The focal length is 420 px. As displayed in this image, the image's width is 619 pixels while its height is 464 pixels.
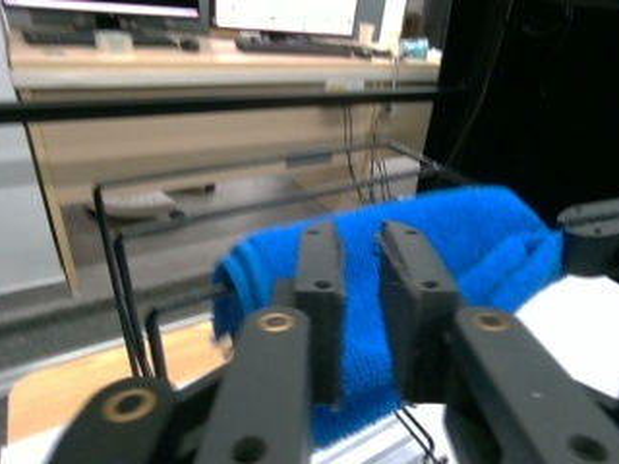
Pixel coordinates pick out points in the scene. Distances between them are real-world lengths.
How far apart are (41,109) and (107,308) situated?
721 millimetres

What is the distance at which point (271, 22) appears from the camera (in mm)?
1668

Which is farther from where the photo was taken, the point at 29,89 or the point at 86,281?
the point at 86,281

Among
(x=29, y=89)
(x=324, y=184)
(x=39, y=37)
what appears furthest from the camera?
(x=324, y=184)

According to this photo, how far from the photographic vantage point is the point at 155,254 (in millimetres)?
1641

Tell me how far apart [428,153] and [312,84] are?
1.654 feet

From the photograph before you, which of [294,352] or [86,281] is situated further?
[86,281]

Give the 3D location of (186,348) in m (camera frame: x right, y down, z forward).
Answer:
(-0.141, 0.135, 0.485)

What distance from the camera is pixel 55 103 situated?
0.859 metres

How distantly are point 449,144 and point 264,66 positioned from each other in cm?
71.9

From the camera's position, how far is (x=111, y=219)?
1789 millimetres

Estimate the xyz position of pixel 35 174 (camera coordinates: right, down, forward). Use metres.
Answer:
(-0.759, -0.158, 1.170)

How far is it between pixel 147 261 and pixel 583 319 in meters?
1.416

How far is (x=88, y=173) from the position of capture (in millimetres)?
1272

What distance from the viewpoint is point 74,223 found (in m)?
1.772

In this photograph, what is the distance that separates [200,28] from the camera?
1.698m

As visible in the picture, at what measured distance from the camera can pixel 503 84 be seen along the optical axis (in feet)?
4.775
